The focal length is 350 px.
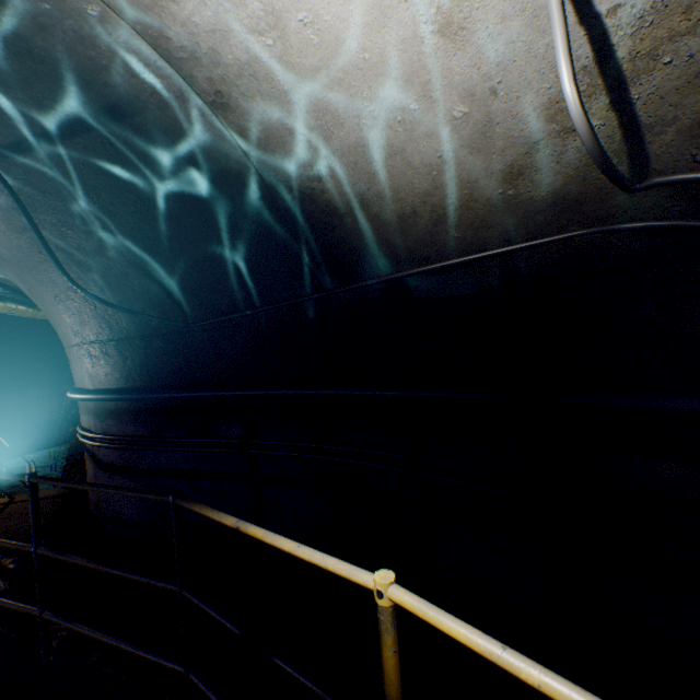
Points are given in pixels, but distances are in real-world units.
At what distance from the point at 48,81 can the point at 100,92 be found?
30 cm

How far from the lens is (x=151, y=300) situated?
348cm

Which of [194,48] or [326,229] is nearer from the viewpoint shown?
[194,48]

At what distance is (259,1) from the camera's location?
5.34ft

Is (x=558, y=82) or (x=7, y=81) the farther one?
(x=7, y=81)

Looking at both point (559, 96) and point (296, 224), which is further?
point (296, 224)

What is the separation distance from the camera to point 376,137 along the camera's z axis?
1.95 m

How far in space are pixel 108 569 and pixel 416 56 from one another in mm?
3291

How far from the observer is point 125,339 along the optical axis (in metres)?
3.73

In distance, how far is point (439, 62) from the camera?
63.2 inches

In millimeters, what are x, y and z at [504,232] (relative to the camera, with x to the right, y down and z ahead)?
(846, -643, 1913)

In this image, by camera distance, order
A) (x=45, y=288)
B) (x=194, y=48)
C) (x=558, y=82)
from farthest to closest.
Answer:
(x=45, y=288), (x=194, y=48), (x=558, y=82)

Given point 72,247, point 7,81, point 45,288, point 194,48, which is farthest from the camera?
point 45,288

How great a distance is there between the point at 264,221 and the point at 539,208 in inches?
74.3

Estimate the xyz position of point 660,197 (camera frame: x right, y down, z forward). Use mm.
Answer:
(1289, -634, 1455)

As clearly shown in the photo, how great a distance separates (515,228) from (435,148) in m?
0.60

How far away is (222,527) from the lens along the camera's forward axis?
3.61 m

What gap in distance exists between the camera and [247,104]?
81.9 inches

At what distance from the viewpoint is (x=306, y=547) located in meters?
1.31

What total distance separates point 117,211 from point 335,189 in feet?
6.61

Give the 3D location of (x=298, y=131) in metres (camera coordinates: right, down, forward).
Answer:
(-0.31, -1.32, 2.11)

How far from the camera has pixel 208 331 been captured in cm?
341

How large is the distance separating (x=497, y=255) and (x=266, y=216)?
1.69m
